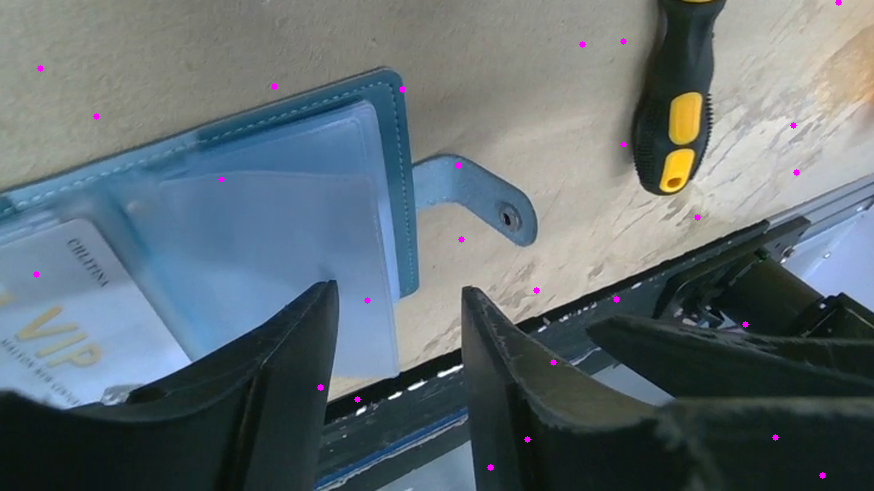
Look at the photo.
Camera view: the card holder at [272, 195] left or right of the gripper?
Left
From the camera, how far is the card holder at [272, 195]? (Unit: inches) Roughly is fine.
5 inches
